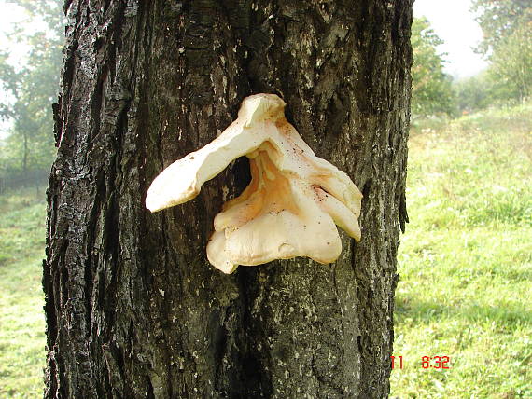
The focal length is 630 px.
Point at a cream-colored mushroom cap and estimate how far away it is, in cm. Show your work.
Position in the image: (271, 193)
Edges: (179, 159), (358, 228)
Size in pixels = sqrt((358 - 179)^2 + (228 - 159)^2) = 192 px
Actual size: about 22.0 cm
Distance = focal length * actual size / size in pixels = 630 * 22.0 / 192 = 72.2 cm
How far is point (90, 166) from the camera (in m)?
0.781
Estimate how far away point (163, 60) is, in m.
0.764
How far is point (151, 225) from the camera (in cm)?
77.9
